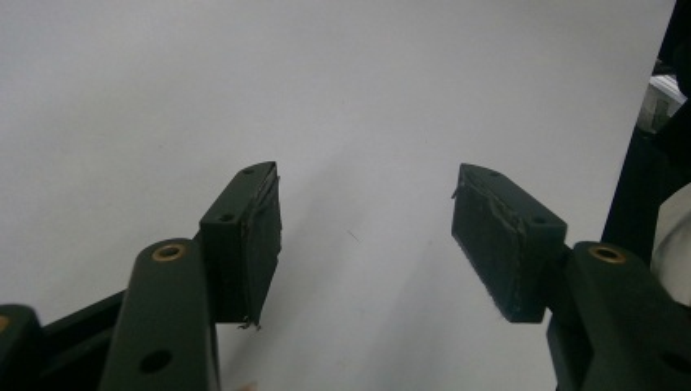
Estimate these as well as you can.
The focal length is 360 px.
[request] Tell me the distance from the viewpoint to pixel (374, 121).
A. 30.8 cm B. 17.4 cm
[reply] B. 17.4 cm
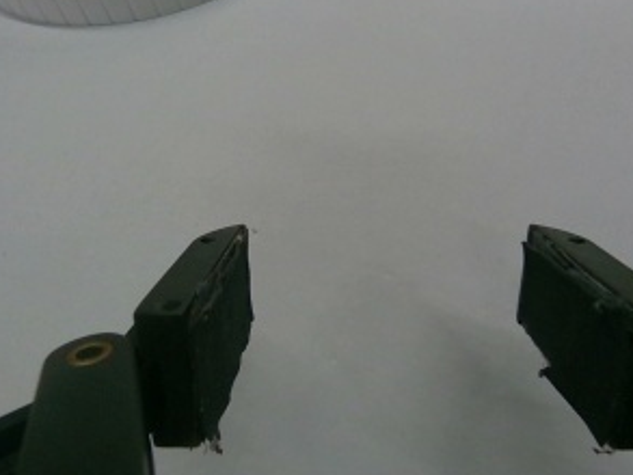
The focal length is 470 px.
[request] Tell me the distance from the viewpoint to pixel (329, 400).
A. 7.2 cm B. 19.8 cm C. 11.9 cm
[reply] C. 11.9 cm
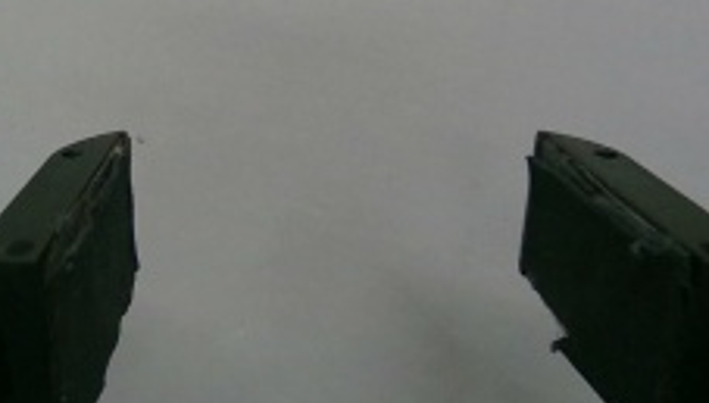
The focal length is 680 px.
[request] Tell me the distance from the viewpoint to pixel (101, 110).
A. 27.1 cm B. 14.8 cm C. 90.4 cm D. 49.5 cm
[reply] B. 14.8 cm
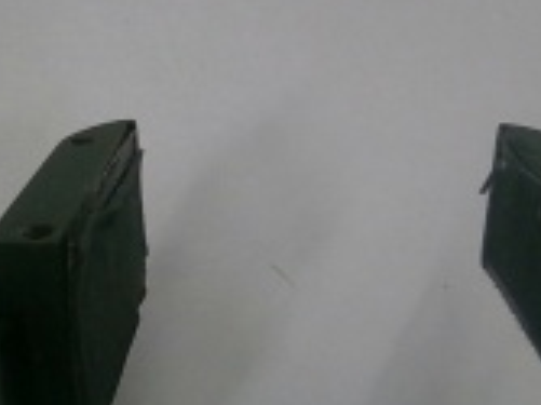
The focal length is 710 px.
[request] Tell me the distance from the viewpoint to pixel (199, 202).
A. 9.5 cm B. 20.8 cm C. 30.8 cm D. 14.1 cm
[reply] D. 14.1 cm
